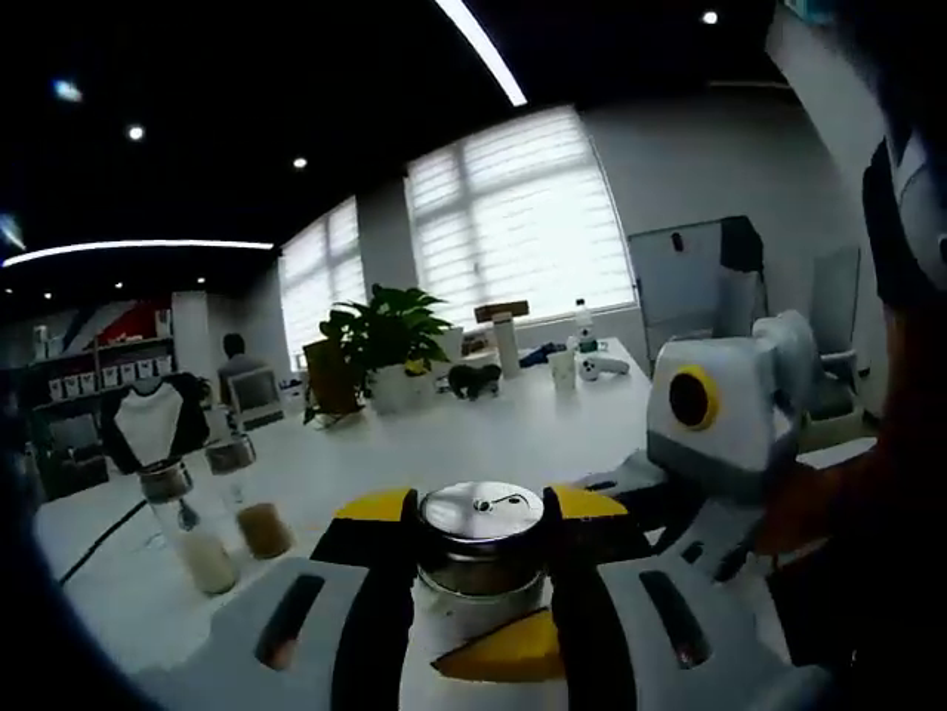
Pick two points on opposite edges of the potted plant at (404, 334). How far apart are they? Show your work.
True size ≈ 27.5 cm
Edge pixels: (351, 368), (434, 316)
Size in the image = √((434 − 351)² + (368 − 316)²) = 98 px
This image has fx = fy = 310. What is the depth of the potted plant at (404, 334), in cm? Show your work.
Depth = focal length × true size / size in the image = 310 × 27.5 / 98 = 87.0 cm
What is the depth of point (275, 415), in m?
2.086
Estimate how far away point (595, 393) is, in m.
0.634
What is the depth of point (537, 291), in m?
2.292
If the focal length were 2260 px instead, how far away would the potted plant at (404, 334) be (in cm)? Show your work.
Depth = focal length × true size / size in the image = 2260 × 27.5 / 98 = 634.2 cm
